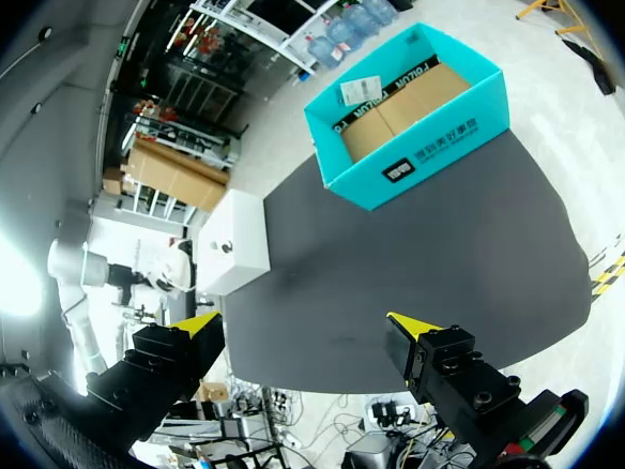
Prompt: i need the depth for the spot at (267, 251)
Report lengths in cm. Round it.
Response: About 79 cm from the camera.

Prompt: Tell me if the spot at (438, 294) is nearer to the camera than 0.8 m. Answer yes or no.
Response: yes

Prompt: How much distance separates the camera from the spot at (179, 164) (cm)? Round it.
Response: Estimated at 301 cm.

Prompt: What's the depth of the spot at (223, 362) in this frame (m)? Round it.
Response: Close to 2.46 m.

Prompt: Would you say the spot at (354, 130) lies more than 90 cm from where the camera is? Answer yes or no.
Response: no

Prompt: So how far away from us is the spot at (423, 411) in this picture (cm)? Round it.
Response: About 76 cm.

